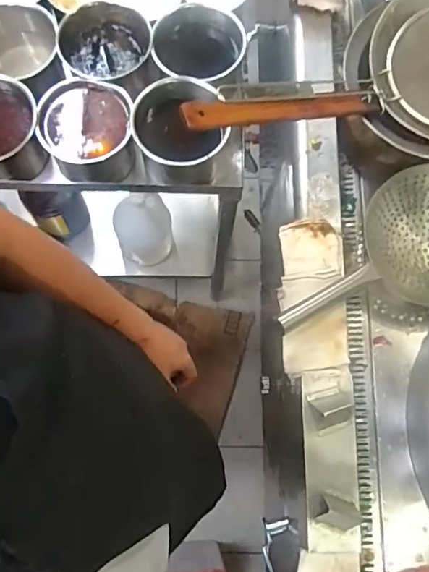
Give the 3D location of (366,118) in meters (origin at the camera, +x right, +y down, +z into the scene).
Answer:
(0.236, -0.261, 0.782)

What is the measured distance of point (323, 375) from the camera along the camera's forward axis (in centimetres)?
76.6

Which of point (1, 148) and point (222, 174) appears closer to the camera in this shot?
point (1, 148)

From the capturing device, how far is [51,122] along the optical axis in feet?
2.652

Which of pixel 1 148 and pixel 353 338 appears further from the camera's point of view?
pixel 353 338

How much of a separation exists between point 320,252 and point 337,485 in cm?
36.8

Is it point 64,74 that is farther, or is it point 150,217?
point 150,217

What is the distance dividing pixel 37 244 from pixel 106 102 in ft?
1.473

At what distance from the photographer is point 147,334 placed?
631 mm

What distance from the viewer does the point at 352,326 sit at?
85.7 centimetres

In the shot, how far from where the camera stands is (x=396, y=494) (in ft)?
3.219

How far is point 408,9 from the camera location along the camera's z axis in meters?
0.810

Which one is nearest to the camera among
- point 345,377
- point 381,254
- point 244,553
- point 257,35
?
point 345,377

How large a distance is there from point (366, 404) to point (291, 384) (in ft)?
0.537

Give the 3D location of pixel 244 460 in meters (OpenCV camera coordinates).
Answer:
(0.091, 0.539, 1.479)

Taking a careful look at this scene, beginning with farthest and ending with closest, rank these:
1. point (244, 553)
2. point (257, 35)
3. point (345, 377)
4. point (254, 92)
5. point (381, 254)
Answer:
1. point (244, 553)
2. point (257, 35)
3. point (381, 254)
4. point (345, 377)
5. point (254, 92)

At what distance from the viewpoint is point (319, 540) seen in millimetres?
702

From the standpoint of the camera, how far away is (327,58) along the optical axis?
99.2cm

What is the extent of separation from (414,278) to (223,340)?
82.9 centimetres

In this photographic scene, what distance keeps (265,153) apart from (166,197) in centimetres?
48.2

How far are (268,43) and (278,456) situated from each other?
95.7 centimetres

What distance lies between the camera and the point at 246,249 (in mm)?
1758

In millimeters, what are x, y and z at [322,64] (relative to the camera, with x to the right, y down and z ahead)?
(212, -437, 993)
